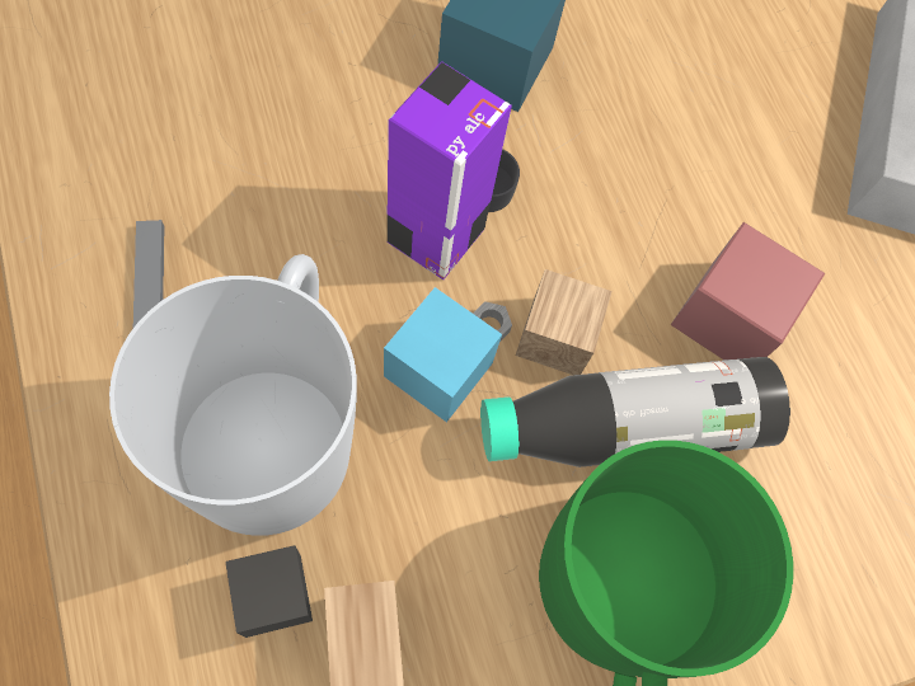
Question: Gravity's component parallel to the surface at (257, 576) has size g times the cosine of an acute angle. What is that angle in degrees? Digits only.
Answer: 90

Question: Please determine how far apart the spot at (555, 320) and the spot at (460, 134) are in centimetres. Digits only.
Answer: 10.8

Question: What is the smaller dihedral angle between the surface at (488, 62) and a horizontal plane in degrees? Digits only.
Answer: 90

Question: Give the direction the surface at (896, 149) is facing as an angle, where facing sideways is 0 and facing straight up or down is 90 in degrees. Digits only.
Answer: 90

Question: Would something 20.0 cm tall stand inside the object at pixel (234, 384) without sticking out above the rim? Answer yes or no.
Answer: no

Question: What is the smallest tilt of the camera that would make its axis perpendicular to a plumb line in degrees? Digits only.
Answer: 68

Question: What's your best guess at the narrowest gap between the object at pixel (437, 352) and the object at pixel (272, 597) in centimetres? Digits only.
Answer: 9.5

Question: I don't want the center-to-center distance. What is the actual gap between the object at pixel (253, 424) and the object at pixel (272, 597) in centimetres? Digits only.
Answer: 1.0

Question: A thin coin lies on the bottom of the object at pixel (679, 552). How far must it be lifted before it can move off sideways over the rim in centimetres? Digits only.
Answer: 7.6

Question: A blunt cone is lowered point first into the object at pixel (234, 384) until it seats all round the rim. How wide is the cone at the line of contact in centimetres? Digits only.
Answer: 9.1

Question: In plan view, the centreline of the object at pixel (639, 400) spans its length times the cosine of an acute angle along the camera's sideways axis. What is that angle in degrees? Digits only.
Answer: 7

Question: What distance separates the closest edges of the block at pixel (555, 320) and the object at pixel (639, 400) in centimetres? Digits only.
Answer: 0.7

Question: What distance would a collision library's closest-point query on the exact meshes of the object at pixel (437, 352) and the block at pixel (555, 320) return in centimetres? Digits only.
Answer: 1.3

